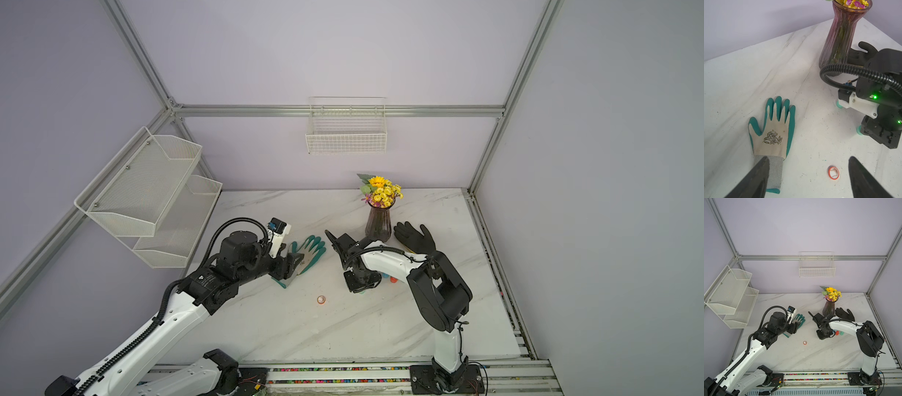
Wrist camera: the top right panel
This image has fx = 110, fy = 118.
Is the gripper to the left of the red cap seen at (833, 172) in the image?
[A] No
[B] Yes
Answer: B
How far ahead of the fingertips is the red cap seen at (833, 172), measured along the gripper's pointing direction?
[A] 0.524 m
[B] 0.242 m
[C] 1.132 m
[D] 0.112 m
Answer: D
